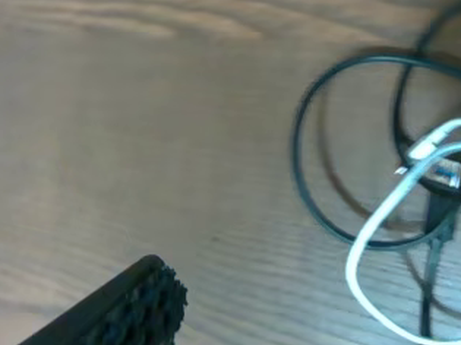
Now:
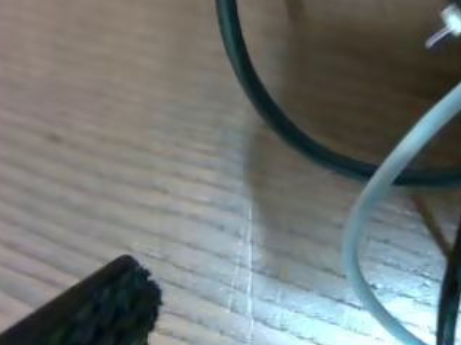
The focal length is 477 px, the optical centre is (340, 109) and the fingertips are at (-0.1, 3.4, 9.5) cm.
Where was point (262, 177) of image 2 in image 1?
[322, 252]
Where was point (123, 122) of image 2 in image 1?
[251, 228]
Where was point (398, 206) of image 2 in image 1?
[394, 262]
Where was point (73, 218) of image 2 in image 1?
[226, 282]
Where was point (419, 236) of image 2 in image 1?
[406, 277]
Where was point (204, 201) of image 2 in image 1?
[293, 267]
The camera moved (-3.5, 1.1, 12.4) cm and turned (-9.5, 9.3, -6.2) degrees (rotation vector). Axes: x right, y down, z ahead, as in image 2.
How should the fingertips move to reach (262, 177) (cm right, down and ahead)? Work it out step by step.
In image 1: (322, 252)
Lens distortion: small
Corrected for the turn = (322, 252) rotated by (9.5, -9.3, 6.2) degrees = (234, 164)
Parallax in x = 234 - 262 = -28 px
Pixels from centre = 234 - 340 = -106 px
Depth = (focal length · move right - pixels from centre · move ahead) / parallax = (477 · (-3.5) - (-106) · 12.4) / (-28) = (-1669.5 - (-1314.4)) / (-28) = -355.1 / (-28) = 12.7 cm
Right of the camera = (x - centre x) · depth / focal length = (262 - 340) · 12.7 / 477 = -2.1 cm
Down from the camera = (y - centre y) · depth / focal length = (177 - 109) · 12.7 / 477 = 1.8 cm
From the fingertips = (right, down, depth) - fingertips = (-2.1, 1.8, 12.7) - (-0.1, 3.4, 9.5) = (-2.0, -1.6, 3.2) cm
Is that point where the fingertips would close? no
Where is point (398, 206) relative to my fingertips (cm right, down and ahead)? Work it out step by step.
In image 1: (394, 262)
Lens distortion: small
Corrected for the turn = (394, 262) rotated by (9.5, -9.3, 6.2) degrees = (304, 179)
Parallax in x = 304 - 398 = -94 px
Pixels from centre = 304 - 340 = -36 px
Depth = (focal length · move right - pixels from centre · move ahead) / parallax = (477 · (-3.5) - (-36) · 12.4) / (-94) = (-1669.5 - (-446.4)) / (-94) = -1223.1 / (-94) = 13.0 cm
Right of the camera = (x - centre x) · depth / focal length = (398 - 340) · 13.0 / 477 = 1.6 cm
Down from the camera = (y - centre y) · depth / focal length = (206 - 109) · 13.0 / 477 = 2.6 cm
From the fingertips = (right, down, depth) - fingertips = (1.6, 2.6, 13.0) - (-0.1, 3.4, 9.5) = (1.7, -0.8, 3.5) cm
Is that point where the fingertips would close? no
